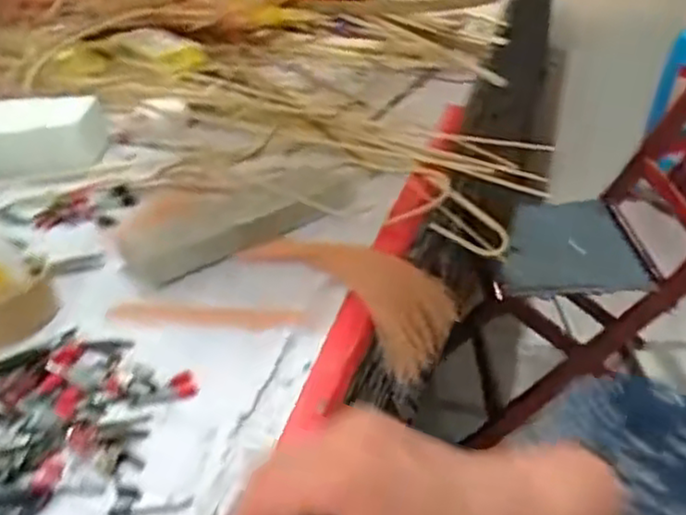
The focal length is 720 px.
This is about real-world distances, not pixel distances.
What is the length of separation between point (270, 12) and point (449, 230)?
659mm

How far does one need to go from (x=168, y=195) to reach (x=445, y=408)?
94.1cm

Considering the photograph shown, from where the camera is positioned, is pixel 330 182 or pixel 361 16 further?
pixel 361 16

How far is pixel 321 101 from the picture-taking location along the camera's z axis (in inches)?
36.52

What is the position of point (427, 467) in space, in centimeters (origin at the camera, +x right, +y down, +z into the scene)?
(3.3, 8.1, 27.2)

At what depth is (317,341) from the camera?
0.537 metres

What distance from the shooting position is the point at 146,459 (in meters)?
0.451

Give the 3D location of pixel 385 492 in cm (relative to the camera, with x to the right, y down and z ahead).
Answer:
(1.6, 8.8, 26.4)

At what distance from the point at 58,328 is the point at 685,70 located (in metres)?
1.922

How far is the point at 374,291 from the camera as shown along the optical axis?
0.581 meters

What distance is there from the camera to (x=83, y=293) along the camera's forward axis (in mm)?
618

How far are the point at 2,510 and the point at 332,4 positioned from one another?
101.3 centimetres

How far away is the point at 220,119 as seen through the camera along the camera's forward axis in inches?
35.67

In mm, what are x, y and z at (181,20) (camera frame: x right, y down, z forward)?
(-252, -370, 1143)

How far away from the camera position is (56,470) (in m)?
0.450

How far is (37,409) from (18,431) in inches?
0.77

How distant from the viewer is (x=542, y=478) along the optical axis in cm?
28.8

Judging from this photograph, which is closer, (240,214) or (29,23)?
(240,214)

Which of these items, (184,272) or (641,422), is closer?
(641,422)

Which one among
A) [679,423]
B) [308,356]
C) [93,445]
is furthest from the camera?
[308,356]

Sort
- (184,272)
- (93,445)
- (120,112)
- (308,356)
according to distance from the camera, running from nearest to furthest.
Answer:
(93,445)
(308,356)
(184,272)
(120,112)

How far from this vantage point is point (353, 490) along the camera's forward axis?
0.265 meters

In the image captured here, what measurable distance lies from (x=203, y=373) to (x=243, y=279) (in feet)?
0.381
